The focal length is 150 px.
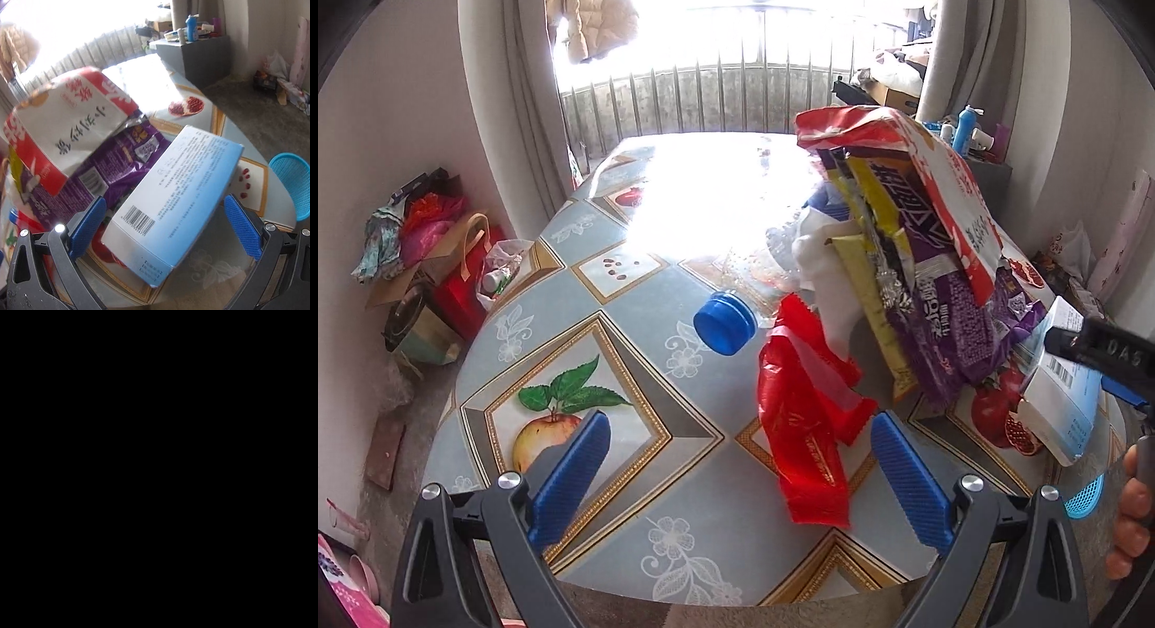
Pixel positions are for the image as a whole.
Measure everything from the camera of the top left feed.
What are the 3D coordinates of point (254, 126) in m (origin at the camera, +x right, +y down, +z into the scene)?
(0.600, -0.179, 0.738)

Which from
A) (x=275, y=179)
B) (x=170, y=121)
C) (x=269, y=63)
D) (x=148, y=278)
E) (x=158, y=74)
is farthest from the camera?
(x=269, y=63)

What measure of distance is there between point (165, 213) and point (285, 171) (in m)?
0.611

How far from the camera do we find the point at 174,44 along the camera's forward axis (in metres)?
0.743

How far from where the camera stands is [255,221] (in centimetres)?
6.5

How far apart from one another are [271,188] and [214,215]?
85 millimetres

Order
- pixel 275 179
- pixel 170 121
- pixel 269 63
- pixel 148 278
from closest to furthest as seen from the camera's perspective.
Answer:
pixel 148 278
pixel 275 179
pixel 170 121
pixel 269 63

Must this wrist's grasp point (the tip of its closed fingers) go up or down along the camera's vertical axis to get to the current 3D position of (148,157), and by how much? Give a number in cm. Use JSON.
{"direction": "up", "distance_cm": 3.5}

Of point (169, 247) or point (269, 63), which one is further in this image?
point (269, 63)

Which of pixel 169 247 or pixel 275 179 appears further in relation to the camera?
pixel 275 179

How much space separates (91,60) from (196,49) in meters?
1.686

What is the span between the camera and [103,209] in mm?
105

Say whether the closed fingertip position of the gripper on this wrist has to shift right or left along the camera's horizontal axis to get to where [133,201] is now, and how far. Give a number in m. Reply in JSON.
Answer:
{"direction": "left", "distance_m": 0.033}

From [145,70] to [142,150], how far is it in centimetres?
32.1

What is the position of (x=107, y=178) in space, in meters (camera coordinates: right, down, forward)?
(-0.058, 0.029, 0.172)

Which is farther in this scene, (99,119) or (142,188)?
(99,119)

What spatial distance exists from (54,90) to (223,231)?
29.1 cm

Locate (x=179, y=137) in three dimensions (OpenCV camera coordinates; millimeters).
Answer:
(29, -21, 171)

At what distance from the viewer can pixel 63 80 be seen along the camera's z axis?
0.589 feet

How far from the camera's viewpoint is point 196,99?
0.867 ft

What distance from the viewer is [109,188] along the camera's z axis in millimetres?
167

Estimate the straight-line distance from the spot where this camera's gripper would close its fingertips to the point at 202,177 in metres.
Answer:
0.040

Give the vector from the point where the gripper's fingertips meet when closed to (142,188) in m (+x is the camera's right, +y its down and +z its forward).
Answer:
(-0.024, -0.005, 0.018)

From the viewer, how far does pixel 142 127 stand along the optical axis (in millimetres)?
207

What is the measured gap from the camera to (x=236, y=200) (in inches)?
3.45

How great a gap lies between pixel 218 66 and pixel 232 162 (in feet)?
3.841

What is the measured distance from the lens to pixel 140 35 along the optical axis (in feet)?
4.263
